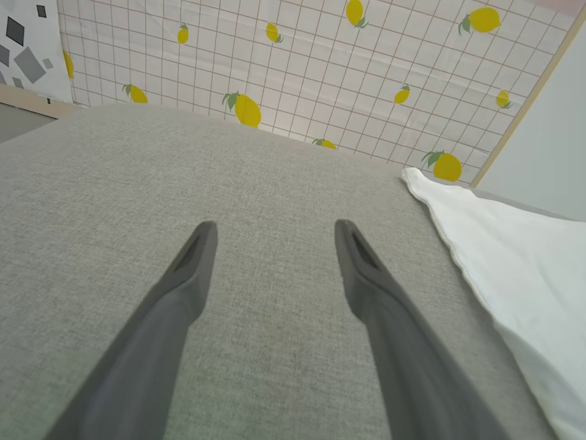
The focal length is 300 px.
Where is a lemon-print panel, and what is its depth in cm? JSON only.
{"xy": [302, 49], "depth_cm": 73.7}
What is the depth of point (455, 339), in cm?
15.6
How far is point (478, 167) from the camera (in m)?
0.807
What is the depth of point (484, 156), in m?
0.789
